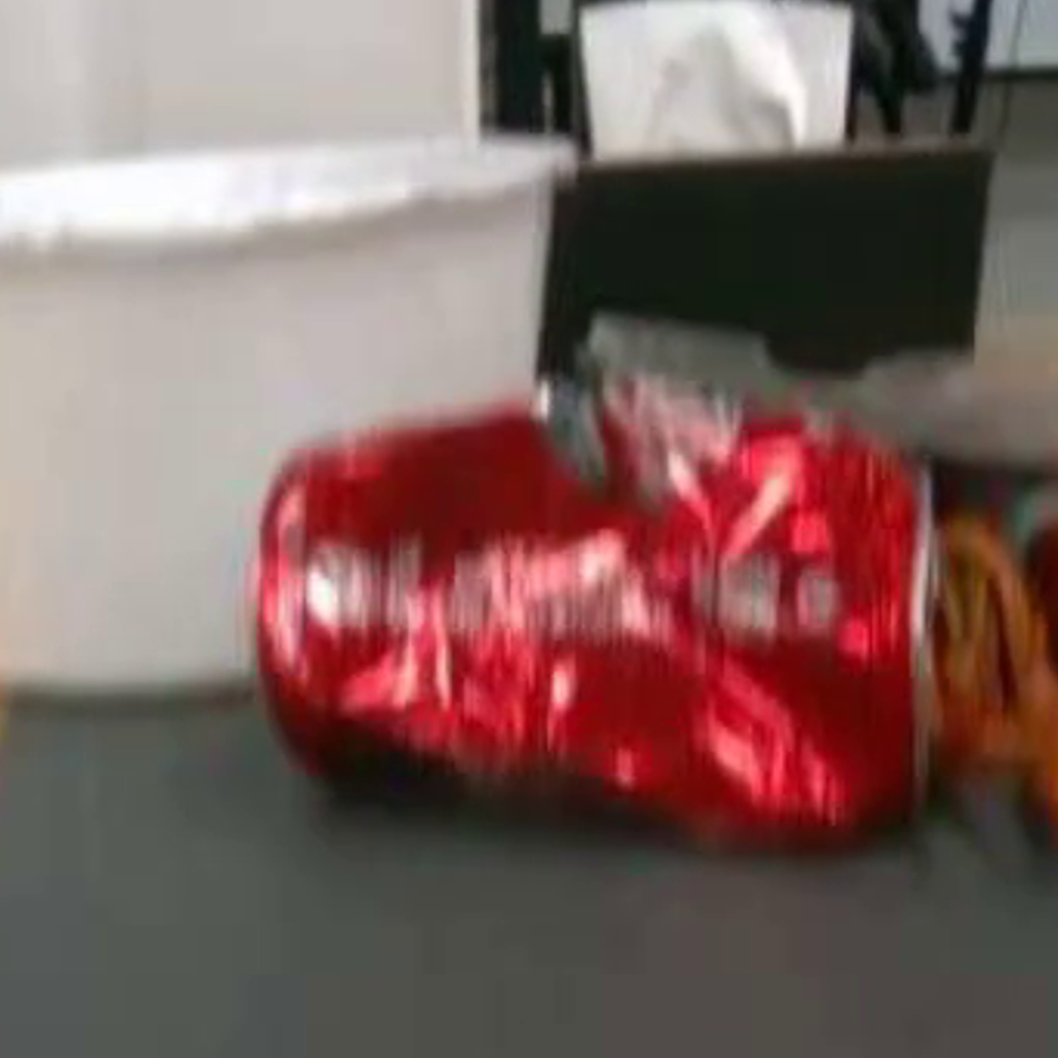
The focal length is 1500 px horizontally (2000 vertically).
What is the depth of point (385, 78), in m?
0.741
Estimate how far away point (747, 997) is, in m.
0.268
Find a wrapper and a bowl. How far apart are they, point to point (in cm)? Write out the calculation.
Wrapper: at (592, 626), depth ≈ 31.5 cm
Bowl: at (174, 409), depth ≈ 35.4 cm
Difference across the image ≈ 10.3 cm
Depth difference = 35.4 - 31.5 = 3.9 cm
Total distance = √(difference across the image² + depth difference²) = √(10.3² + 3.9²) = 11.0 cm
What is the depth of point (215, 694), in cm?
39.0
